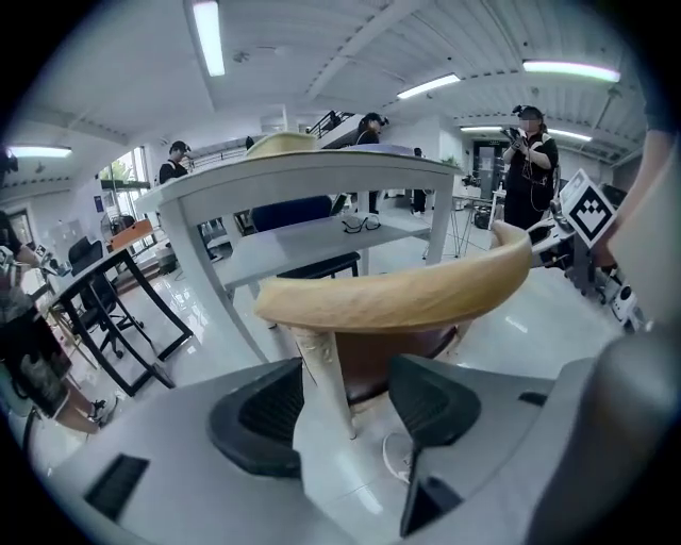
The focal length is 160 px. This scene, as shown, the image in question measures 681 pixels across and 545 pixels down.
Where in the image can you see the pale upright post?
(322,373)

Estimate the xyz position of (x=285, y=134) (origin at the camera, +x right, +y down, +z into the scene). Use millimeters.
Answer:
(-96, -232, 207)

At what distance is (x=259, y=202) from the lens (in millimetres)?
225

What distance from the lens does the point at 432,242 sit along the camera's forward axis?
0.549m

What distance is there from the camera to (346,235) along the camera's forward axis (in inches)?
19.72

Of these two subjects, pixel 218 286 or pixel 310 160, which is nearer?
pixel 310 160

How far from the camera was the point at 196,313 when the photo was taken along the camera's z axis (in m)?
1.072

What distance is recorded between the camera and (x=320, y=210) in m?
0.872

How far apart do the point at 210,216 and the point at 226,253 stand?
2719 millimetres

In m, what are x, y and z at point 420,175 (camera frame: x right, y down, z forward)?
(0.197, -0.254, 0.347)

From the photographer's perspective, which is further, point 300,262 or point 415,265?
point 415,265

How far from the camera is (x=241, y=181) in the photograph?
0.628 feet

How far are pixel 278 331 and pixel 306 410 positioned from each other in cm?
48.2

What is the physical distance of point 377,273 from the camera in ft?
4.617

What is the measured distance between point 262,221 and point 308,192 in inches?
23.56

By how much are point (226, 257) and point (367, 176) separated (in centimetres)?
264.0

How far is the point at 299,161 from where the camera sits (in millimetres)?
207

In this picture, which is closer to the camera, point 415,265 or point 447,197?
point 447,197
